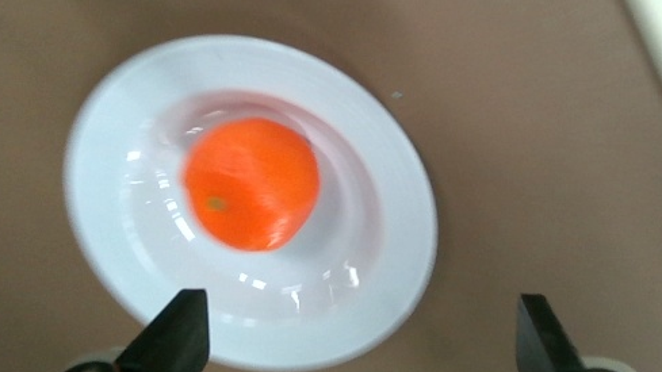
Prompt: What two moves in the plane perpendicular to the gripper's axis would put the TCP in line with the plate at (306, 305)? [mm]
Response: 47 mm left, then 66 mm down

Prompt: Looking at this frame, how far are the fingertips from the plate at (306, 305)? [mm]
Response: Around 179 mm

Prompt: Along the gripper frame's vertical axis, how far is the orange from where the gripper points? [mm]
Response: 28 mm up

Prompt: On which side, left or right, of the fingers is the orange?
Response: Left

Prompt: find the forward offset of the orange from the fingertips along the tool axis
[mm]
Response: Around 97 mm

